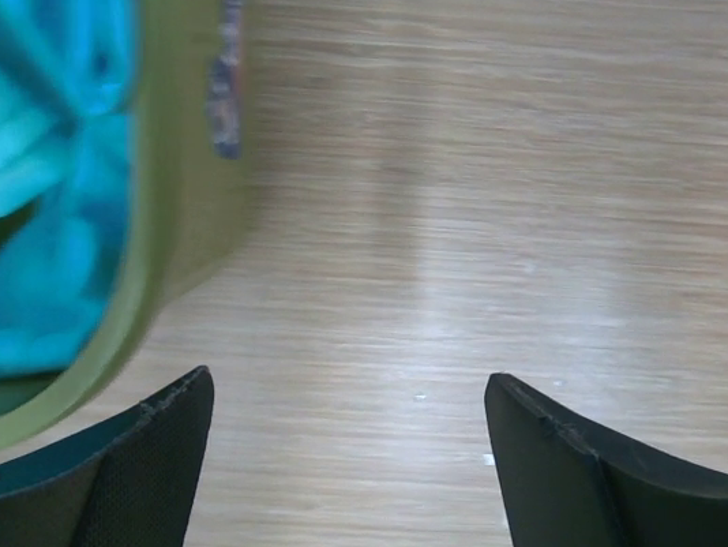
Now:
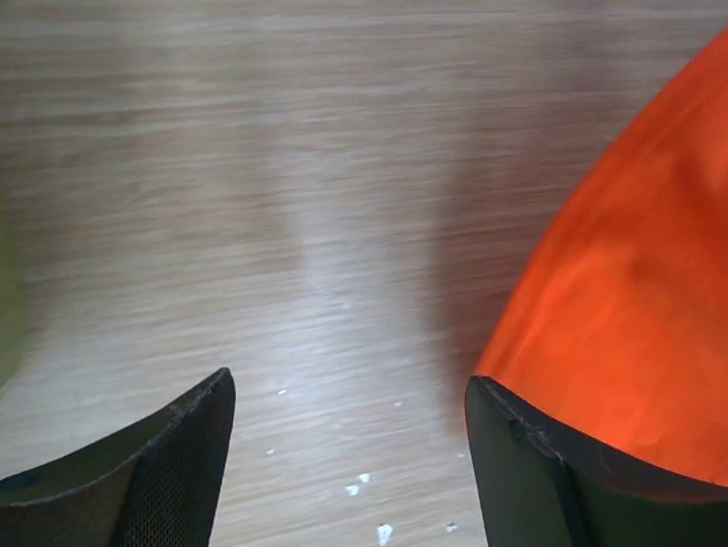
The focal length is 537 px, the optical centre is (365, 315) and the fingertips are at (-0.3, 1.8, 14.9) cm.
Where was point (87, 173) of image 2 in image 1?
[327, 97]
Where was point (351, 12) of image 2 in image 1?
out of view
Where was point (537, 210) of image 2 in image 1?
out of view
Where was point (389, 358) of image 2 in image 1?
[555, 333]
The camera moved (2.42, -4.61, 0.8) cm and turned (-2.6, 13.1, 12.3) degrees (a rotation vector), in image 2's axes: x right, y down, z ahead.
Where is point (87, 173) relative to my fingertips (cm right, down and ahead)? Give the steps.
In image 1: (327, 97)
Lens distortion: small
With the camera's turn undone = (327, 97) rotated by (2.6, -13.1, -12.3) degrees = (145, 83)
Shift in y = 83 - 173 = -90 px
Pixels from centre = 83 - 315 = -232 px
Depth = (focal length · move down - pixels from centre · move ahead) / shift = (537 · (-4.61) - (-232) · 0.8) / (-90) = (-2475.57 - (-185.6)) / (-90) = -2289.97 / (-90) = 25.4 cm
Right of the camera ≈ -13.3 cm
Down from the camera ≈ -6.8 cm
From the fingertips = (right, down, depth) - fingertips = (-13.3, -6.8, 25.4) - (-0.3, 1.8, 14.9) = (-13.0, -8.6, 10.5) cm
Would closing now pinch that exact spot? no
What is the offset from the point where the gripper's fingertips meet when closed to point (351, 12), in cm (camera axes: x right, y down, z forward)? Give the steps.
In image 1: out of view, so can't triangulate
Estimated depth ≈ 27.1 cm
Right of the camera = (x - centre x) · depth / focal length = (351 - 365) · 27.1 / 537 = -0.7 cm
Down from the camera = (y - centre y) · depth / focal length = (12 - 315) · 27.1 / 537 = -15.3 cm
From the fingertips = (right, down, depth) - fingertips = (-0.7, -15.3, 27.1) - (-0.3, 1.8, 14.9) = (-0.4, -17.1, 12.2) cm
Would closing now pinch that exact spot? no
